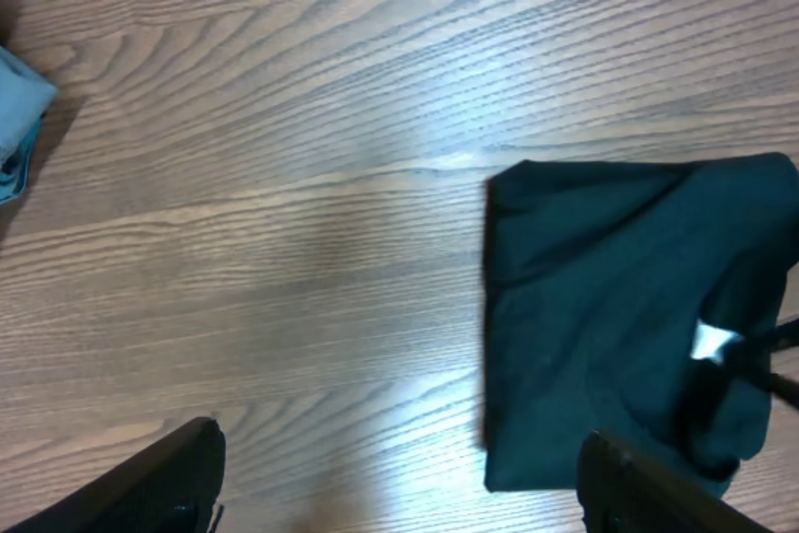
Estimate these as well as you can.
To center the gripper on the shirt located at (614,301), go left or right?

Right

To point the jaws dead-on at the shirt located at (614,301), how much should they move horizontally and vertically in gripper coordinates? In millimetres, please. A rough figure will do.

159 millimeters to the right, 111 millimeters down

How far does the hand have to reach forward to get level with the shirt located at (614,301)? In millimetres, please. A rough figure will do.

Approx. 251 millimeters

